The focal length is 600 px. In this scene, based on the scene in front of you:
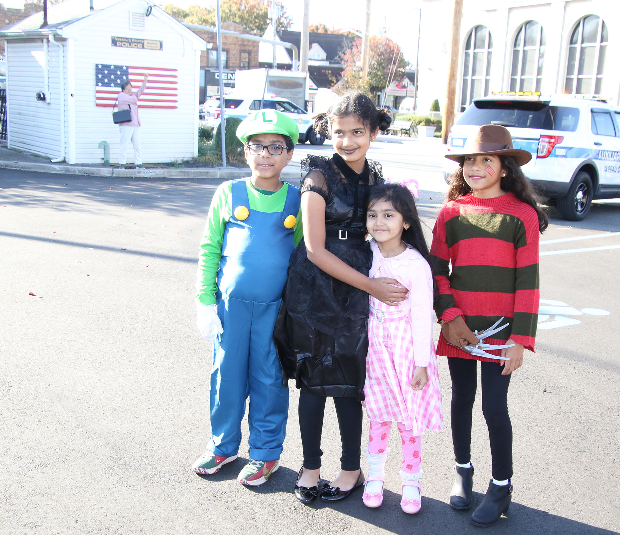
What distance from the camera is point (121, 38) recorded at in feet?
44.9

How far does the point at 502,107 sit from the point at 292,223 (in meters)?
7.99

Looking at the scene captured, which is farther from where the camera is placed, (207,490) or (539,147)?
(539,147)

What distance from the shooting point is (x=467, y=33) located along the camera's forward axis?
27.5m

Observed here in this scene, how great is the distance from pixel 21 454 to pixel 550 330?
409 centimetres

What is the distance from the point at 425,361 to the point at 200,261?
46.0 inches

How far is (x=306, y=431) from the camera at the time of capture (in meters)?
2.76

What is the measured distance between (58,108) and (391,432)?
12.7m

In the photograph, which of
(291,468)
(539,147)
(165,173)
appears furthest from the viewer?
(165,173)

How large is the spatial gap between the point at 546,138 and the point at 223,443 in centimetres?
819

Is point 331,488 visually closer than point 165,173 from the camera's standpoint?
Yes

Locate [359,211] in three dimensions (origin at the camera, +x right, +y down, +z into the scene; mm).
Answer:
(215, -247, 2645)

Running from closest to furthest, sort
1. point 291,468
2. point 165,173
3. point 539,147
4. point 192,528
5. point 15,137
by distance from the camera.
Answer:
point 192,528 < point 291,468 < point 539,147 < point 165,173 < point 15,137

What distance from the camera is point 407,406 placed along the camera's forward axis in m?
2.64

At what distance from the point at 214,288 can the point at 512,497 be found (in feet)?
5.69

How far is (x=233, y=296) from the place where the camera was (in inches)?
110

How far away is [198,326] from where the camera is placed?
2812 millimetres

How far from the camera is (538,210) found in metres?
2.69

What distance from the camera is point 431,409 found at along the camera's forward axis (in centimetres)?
266

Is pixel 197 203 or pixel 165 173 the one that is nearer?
pixel 197 203

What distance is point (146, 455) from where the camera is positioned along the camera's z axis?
306cm

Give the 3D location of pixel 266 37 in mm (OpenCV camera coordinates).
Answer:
(-3046, -15972, 41938)

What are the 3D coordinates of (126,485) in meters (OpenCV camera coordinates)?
(-0.86, 1.02, 2.81)
